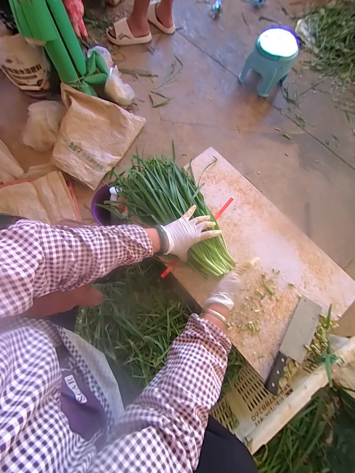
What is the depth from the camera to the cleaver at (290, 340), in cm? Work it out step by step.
Opposite edges: (313, 301), (274, 395)
Actual span parallel to the image plane ≈ 28.0 cm
Span in the image = √((313 − 274)² + (395 − 301)²) = 102 px
Focal length ≈ 180 px
Depth = focal length × actual span ÷ span in the image = 180 × 28.0 ÷ 102 = 49.4 cm
